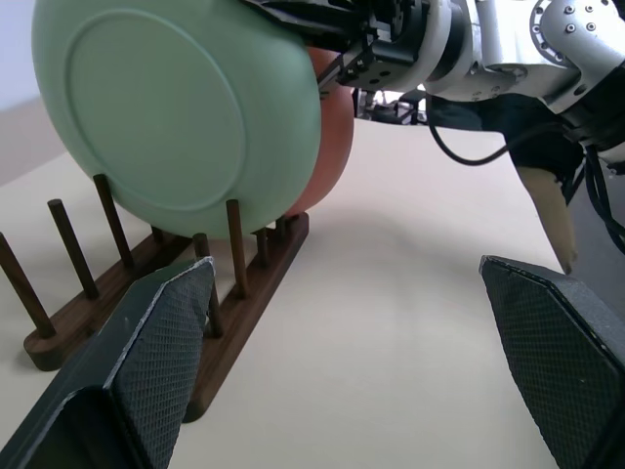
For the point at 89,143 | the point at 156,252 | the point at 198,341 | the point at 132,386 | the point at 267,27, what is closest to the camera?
the point at 132,386

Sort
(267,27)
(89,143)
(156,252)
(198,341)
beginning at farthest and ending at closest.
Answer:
1. (156,252)
2. (89,143)
3. (267,27)
4. (198,341)

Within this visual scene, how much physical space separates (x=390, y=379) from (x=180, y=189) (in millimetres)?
183

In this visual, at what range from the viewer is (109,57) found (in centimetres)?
21.5

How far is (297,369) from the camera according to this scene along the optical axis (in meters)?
0.244

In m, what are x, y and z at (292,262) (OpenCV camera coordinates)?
(-0.017, 0.021, 0.332)

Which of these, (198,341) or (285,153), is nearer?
(198,341)

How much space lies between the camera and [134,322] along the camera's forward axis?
0.065 meters

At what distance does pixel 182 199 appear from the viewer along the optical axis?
26.4 cm

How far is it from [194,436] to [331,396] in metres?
0.079

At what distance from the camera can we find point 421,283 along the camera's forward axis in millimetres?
314

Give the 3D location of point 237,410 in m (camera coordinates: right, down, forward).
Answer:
(-0.042, 0.099, 0.220)

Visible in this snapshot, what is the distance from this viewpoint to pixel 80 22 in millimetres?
207

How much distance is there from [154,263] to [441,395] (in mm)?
231

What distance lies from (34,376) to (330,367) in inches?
7.08

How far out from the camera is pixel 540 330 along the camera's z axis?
76 millimetres

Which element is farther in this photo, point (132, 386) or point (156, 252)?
point (156, 252)

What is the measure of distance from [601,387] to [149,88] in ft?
0.780

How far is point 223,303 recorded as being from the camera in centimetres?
27.4

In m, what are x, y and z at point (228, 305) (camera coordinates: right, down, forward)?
(-0.059, 0.048, 0.274)

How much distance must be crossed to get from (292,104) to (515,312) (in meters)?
0.171

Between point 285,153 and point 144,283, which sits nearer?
point 144,283

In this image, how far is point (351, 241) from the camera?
357mm
